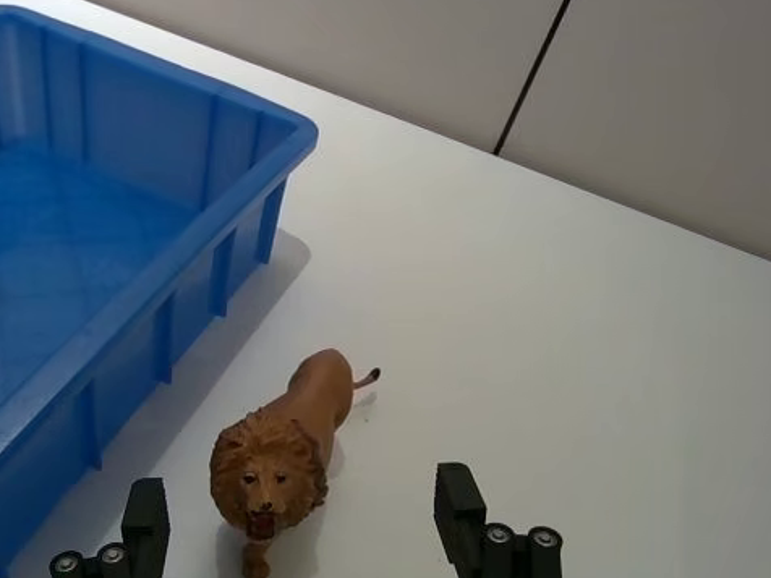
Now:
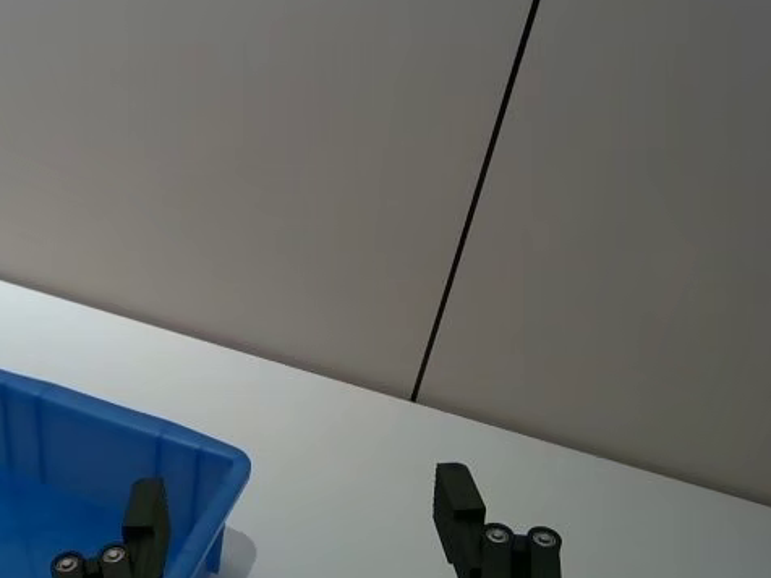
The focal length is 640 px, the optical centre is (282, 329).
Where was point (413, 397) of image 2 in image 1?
[497, 149]
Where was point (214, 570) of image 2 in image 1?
[263, 260]
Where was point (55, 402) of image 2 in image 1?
[101, 50]
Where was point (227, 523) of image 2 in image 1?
[281, 227]
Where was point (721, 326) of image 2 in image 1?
out of view
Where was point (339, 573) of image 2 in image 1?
[399, 286]
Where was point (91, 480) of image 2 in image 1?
[136, 156]
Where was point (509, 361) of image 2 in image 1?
[617, 111]
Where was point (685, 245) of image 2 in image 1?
out of view
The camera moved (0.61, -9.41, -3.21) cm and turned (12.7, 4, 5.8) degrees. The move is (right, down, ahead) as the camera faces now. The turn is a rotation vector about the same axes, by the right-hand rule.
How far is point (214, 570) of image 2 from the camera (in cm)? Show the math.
Same point in image 1: (263, 260)
Lens distortion: small
Without the rotation = (263, 260) rotated by (-12.7, -4, -5.8) degrees = (218, 407)
Parallax in y = 407 − 570 = -163 px
Pixels from centre = 407 − 329 = 78 px
Depth = (focal length × move down − pixels from centre × move ahead) / parallax = (640 × (-9.41) − 78 × (-3.21)) / (-163) = (-6022.4 − (-250.38)) / (-163) = -5772.02 / (-163) = 35.4 cm
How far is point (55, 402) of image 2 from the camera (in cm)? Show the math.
Same point in image 1: (101, 50)
Lens distortion: small
Without the rotation = (101, 50) rotated by (-12.7, -4, -5.8) degrees = (46, 222)
Parallax in y = 222 − 402 = -180 px
Pixels from centre = 222 − 329 = -107 px
Depth = (focal length × move down − pixels from centre × move ahead) / parallax = (640 × (-9.41) − (-107) × (-3.21)) / (-180) = (-6022.4 − 343.47) / (-180) = -6365.87 / (-180) = 35.4 cm
